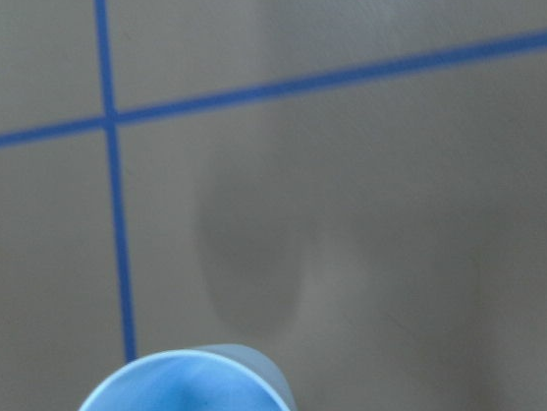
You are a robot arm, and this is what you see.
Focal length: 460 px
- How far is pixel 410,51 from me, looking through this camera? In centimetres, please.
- 28.5cm
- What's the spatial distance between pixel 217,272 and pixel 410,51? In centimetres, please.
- 19.0cm
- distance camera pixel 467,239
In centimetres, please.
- 27.5cm
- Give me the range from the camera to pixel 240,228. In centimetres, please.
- 31.0cm
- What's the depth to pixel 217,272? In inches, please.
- 12.3in
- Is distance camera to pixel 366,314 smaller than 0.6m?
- yes
